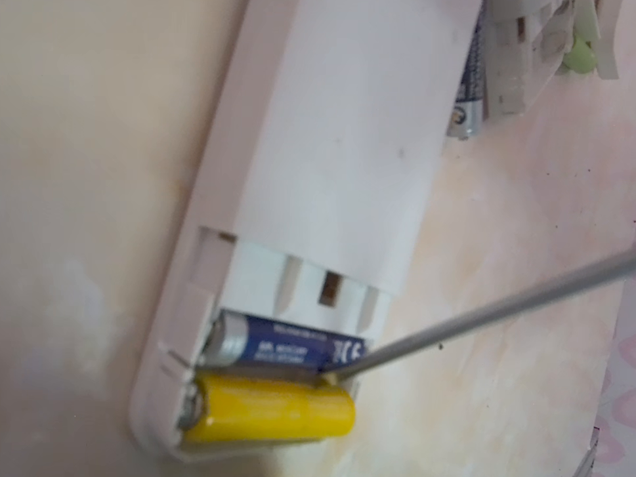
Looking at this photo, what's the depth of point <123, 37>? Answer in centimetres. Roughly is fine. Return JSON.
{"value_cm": 6}

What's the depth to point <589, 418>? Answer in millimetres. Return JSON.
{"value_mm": 527}

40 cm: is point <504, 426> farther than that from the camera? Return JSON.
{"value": false}

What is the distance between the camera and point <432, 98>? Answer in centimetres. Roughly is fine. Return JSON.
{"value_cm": 9}

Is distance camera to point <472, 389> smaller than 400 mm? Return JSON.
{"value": true}

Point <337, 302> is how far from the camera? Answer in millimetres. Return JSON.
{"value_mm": 84}

